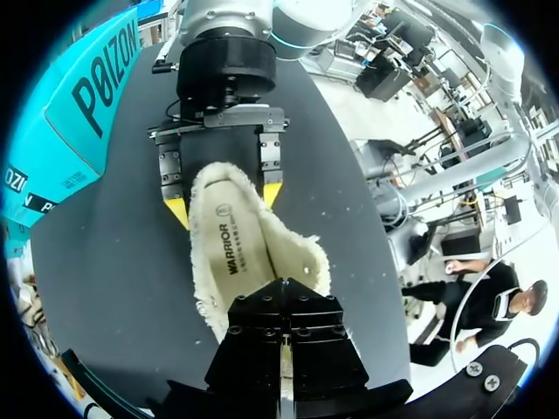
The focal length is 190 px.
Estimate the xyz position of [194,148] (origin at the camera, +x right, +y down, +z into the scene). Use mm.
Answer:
(-118, -86, 209)

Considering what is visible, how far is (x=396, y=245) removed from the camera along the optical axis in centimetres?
86.5

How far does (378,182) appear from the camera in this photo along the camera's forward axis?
92.7cm

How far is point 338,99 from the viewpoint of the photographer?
1495 millimetres

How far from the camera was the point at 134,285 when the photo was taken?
149mm

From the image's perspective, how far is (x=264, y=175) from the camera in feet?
0.591

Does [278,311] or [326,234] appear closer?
[278,311]

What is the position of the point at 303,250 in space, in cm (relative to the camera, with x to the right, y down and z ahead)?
(1.2, 2.4, 12.2)

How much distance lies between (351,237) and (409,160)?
1928 millimetres

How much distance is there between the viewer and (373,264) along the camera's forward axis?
265 mm

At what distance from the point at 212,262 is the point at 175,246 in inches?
2.26

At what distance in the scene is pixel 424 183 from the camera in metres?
0.778

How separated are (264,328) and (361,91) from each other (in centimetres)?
237.4

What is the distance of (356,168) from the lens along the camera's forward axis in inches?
11.80

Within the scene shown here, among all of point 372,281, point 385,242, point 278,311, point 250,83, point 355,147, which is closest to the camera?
point 278,311

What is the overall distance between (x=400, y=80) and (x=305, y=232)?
2223 millimetres

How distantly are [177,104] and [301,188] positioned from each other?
0.235 m

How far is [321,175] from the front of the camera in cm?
26.7

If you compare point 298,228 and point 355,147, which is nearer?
point 298,228

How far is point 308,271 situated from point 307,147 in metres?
0.209

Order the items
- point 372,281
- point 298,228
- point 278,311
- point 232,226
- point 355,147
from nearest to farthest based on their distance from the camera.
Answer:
point 278,311 < point 232,226 < point 298,228 < point 372,281 < point 355,147

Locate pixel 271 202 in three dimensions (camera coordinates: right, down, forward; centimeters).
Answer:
(-1.5, -1.3, 19.5)

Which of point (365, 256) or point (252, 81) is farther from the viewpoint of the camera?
point (365, 256)
